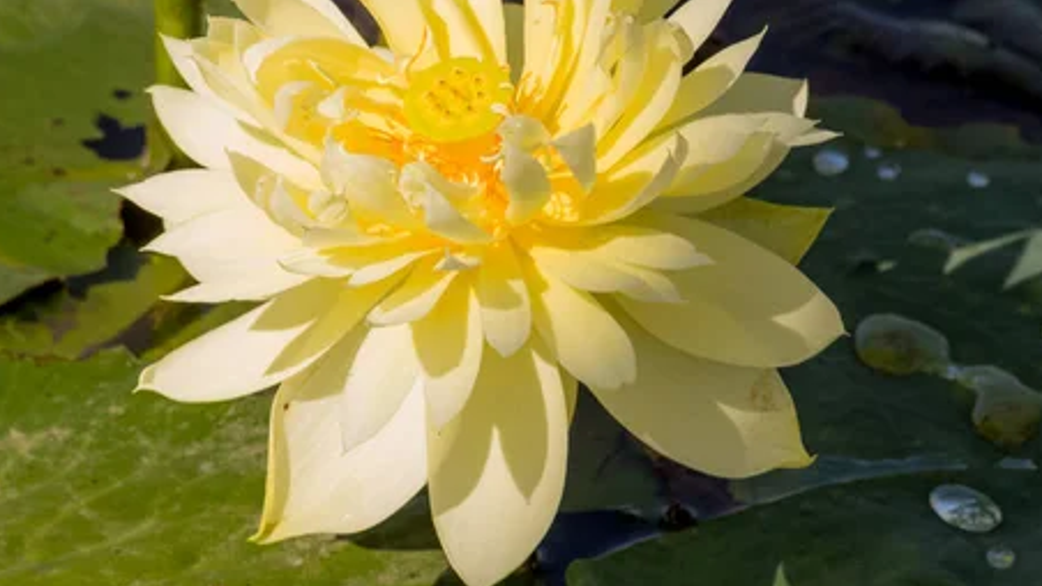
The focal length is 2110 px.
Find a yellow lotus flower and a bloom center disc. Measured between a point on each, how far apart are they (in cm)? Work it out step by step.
Yellow lotus flower: at (485, 227), depth: about 43.3 cm
Bloom center disc: at (457, 100), depth: about 44.6 cm
Gap across the image: about 2.7 cm
Depth gap = 44.6 - 43.3 = 1.3 cm
Total distance = sqrt(gap across the image^2 + depth gap^2) = sqrt(2.7^2 + 1.3^2) = 3.0 cm
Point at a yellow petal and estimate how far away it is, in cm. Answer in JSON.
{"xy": [261, 344], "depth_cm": 44.1}
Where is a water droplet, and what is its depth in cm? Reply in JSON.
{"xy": [900, 344], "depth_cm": 53.6}
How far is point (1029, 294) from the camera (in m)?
0.549
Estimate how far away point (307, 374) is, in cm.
44.5
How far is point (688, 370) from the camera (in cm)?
43.8
